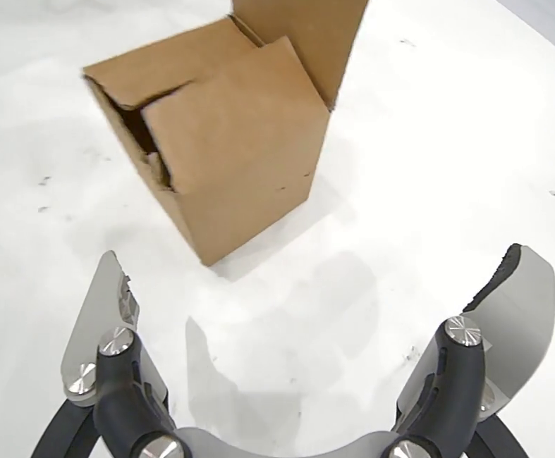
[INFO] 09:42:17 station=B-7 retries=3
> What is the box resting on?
The cardboard box is on a white surface.
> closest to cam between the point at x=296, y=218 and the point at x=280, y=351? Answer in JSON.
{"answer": "point at x=280, y=351"}
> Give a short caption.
Open cardboard box before a robot gripper
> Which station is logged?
B-7
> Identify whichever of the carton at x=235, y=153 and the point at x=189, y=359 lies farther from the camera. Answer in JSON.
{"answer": "point at x=189, y=359"}
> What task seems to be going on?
The gripper seems to be approaching something on the surface, perhaps to handle it or close its flaps.
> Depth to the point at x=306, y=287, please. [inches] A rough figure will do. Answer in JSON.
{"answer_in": 8}
